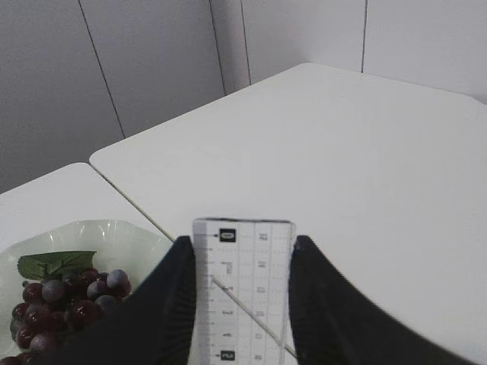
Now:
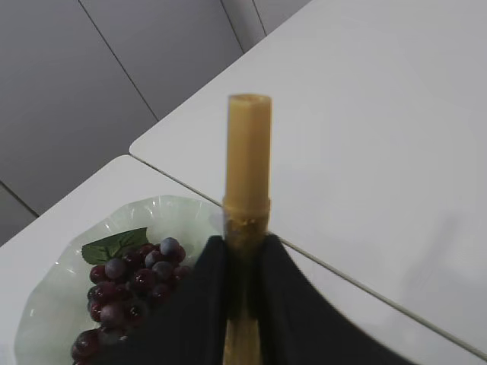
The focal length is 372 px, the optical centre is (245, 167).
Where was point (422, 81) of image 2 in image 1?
[387, 167]
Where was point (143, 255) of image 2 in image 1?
[85, 282]
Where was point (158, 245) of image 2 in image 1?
[105, 275]
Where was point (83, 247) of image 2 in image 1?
[21, 258]
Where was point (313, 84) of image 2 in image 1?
[288, 142]
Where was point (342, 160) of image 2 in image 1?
[304, 224]
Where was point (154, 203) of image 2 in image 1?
[108, 225]
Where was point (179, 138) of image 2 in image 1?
[145, 160]
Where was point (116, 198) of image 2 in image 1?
[64, 208]
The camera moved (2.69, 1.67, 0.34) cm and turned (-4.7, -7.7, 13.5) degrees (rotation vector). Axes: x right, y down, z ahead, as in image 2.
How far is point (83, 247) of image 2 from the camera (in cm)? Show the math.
Same point in image 1: (21, 258)
Lens distortion: small
Without the rotation = (21, 258) rotated by (4.7, 7.7, -13.5) degrees = (109, 262)
Disparity in x = 109 - 83 = 26 px
Pixels from centre = 109 - 245 = -136 px
Depth = (focal length * move right - pixels from centre * move ahead) / disparity = (372 * 2.69 - (-136) * 0.34) / 26 = (1000.68 - (-46.24)) / 26 = 1046.92 / 26 = 40.3 cm
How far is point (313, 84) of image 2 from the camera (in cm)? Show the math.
Same point in image 1: (288, 142)
Lens distortion: small
Without the rotation = (288, 142) rotated by (4.7, 7.7, -13.5) degrees = (329, 95)
Disparity in x = 329 - 313 = 16 px
Pixels from centre = 329 - 245 = 84 px
Depth = (focal length * move right - pixels from centre * move ahead) / disparity = (372 * 2.69 - 84 * 0.34) / 16 = (1000.68 - 28.56) / 16 = 972.12 / 16 = 60.8 cm
